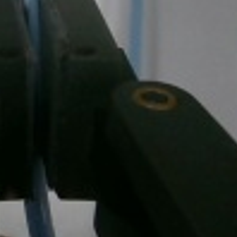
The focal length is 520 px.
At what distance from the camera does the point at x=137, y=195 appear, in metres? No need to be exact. around 0.07 metres
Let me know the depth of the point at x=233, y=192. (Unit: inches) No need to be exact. around 3 inches
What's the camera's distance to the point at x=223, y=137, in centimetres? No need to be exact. around 8 centimetres
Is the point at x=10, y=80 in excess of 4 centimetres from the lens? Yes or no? yes
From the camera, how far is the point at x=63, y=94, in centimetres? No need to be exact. around 9 centimetres
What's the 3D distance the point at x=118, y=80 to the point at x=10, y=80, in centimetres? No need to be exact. around 2 centimetres
